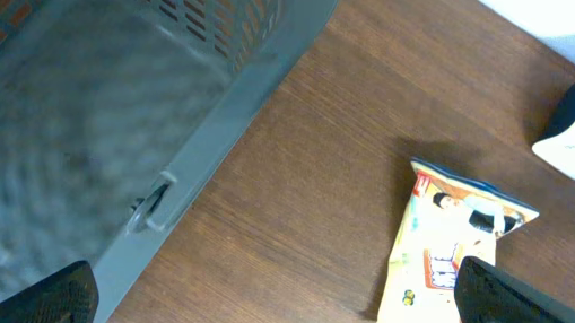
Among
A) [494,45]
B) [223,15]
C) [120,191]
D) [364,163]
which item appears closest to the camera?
[223,15]

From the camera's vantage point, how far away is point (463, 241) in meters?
0.412

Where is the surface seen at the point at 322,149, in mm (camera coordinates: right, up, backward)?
(42, 14, -440)

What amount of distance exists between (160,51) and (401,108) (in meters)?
0.292

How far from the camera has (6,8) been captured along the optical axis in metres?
0.335

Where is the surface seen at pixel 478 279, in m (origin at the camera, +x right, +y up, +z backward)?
(0.045, -0.028, -0.087)

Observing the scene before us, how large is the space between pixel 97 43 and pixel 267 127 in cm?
20.5

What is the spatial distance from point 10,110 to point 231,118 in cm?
34.7

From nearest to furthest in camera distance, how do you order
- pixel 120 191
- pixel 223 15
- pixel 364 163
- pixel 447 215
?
pixel 223 15 → pixel 120 191 → pixel 447 215 → pixel 364 163

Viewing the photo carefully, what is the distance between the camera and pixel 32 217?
0.366 metres

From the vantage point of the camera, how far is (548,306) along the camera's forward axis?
71 millimetres

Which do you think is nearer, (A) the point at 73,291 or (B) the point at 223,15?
(A) the point at 73,291

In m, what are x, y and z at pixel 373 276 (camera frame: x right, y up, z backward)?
(0.100, -0.134, -0.434)

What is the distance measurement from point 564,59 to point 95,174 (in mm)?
601

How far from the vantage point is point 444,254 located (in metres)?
0.409

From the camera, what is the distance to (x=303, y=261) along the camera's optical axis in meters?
0.426

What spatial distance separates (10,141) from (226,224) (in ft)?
0.784

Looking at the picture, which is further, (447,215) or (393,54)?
(393,54)

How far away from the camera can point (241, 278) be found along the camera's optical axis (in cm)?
41.6

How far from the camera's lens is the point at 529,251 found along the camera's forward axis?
18.11 inches

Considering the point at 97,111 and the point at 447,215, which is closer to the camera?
the point at 97,111

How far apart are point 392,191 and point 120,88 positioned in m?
0.331

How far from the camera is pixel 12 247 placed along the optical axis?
1.188 ft
